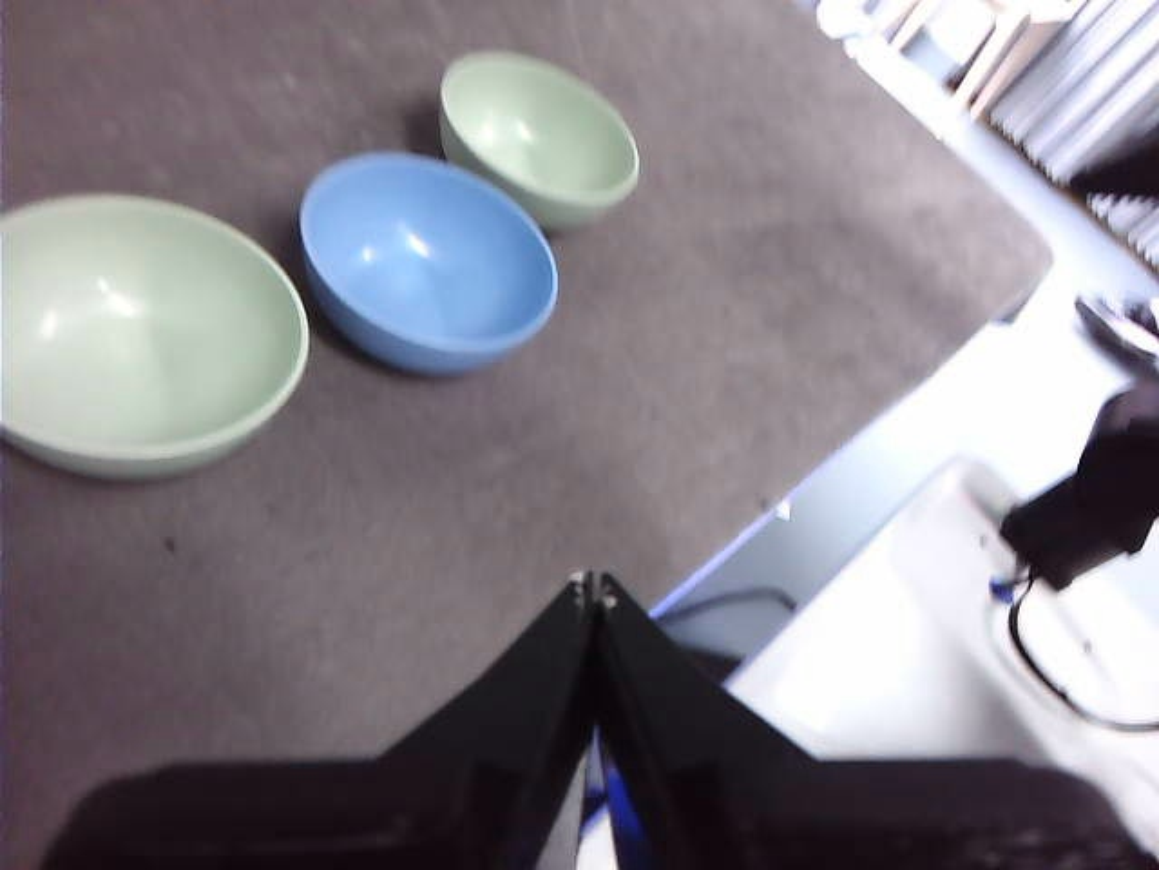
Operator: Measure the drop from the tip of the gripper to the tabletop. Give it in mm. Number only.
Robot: 243
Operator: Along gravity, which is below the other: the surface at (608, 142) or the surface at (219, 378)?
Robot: surface at (219, 378)
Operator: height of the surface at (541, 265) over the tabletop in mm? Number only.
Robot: 49
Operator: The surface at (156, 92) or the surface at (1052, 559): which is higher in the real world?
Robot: surface at (1052, 559)
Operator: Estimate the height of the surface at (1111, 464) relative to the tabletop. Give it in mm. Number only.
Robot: 90
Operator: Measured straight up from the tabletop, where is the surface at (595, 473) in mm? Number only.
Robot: 0
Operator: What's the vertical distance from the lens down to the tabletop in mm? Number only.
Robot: 356
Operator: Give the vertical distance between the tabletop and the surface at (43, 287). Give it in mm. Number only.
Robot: 26
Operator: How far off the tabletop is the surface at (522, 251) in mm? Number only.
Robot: 43
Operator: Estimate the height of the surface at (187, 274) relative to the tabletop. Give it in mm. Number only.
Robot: 30
